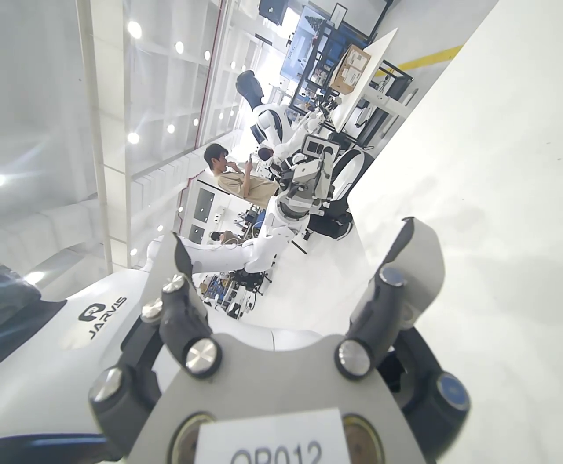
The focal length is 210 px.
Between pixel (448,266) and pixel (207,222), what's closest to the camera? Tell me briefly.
Going with pixel (448,266).

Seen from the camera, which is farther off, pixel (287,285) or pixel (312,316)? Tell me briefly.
pixel (287,285)

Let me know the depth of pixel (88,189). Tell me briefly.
11.2ft from the camera.

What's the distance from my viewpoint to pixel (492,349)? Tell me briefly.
Its depth is about 0.6ft.

